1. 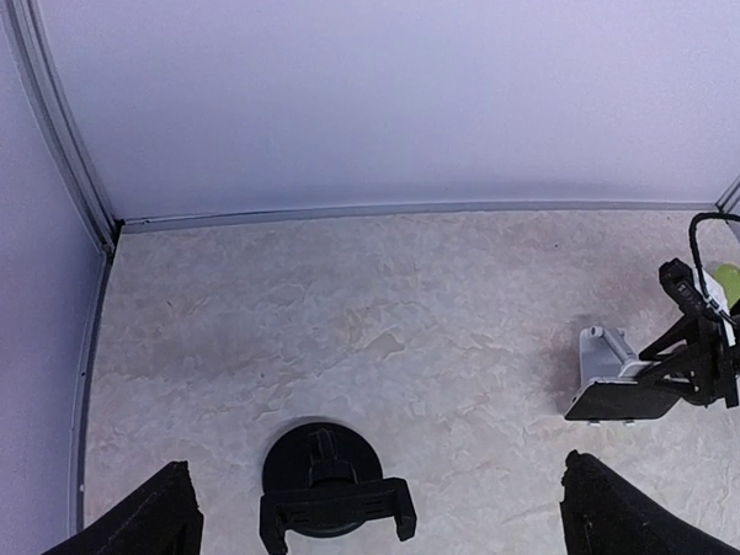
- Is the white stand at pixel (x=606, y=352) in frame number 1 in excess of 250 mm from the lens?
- Yes.
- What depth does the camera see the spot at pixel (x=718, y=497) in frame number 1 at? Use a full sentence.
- Relative to the camera, the spot at pixel (x=718, y=497) in frame number 1 sits at a depth of 373 mm.
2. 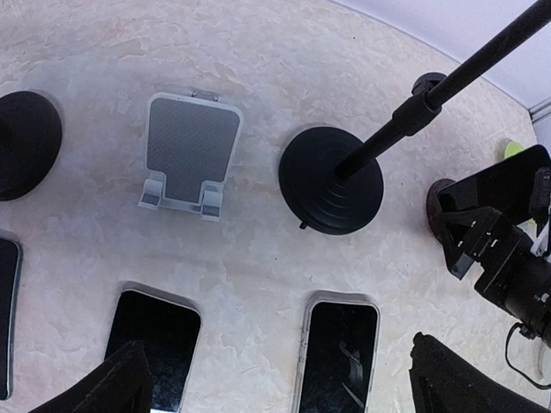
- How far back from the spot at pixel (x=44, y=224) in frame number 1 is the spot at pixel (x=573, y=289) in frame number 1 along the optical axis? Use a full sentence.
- The camera's distance to the spot at pixel (x=573, y=289) in frame number 1 is greater than its distance to the spot at pixel (x=44, y=224) in frame number 1 by 150 mm.
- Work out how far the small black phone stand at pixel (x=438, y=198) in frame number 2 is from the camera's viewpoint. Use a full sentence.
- The z-distance from the camera to the small black phone stand at pixel (x=438, y=198) in frame number 2 is 317 mm.
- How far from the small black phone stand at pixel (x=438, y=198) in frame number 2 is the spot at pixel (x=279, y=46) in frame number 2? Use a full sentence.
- The direct distance between the spot at pixel (x=279, y=46) in frame number 2 and the small black phone stand at pixel (x=438, y=198) in frame number 2 works out to 259 mm.
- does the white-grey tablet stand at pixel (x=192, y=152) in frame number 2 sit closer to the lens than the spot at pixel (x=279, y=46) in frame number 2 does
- Yes.
